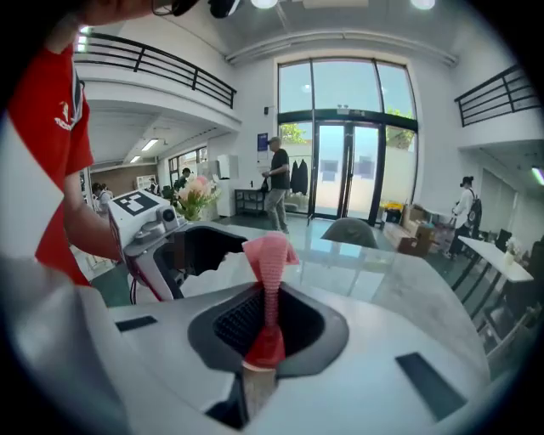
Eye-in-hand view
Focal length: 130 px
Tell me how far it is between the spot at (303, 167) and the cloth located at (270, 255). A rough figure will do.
Around 2.96 metres, point to point.
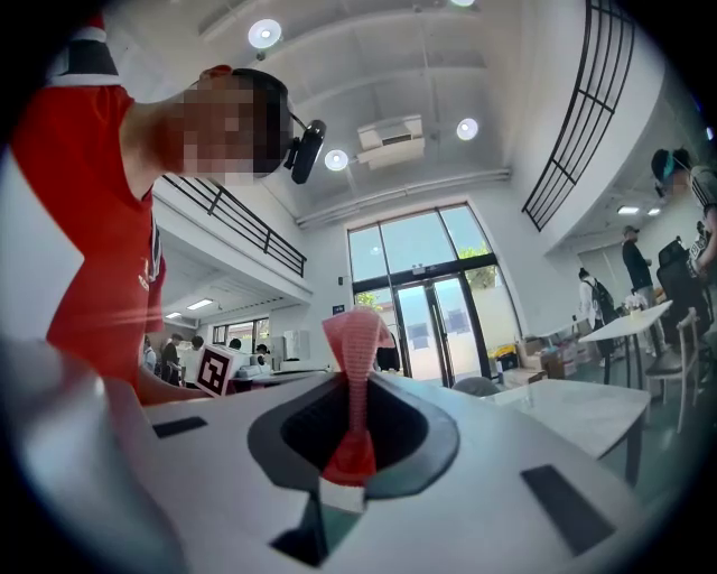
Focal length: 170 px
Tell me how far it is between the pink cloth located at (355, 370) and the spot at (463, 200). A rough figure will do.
Around 4.88 metres, point to point.
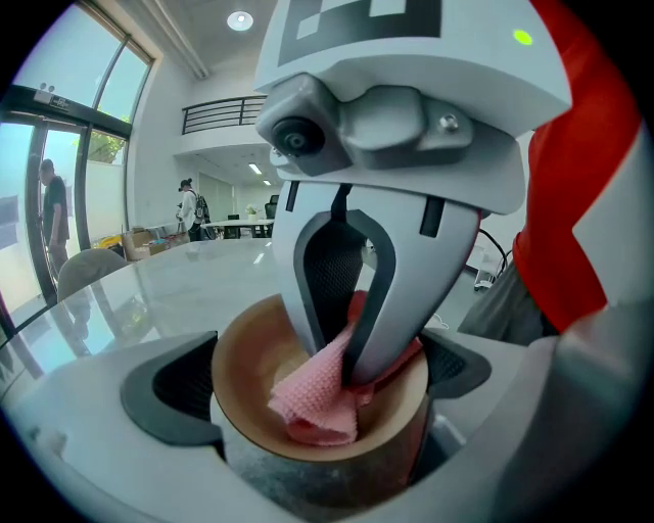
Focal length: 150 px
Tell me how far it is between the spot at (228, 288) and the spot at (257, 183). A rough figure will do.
Around 5.11 metres, point to point.
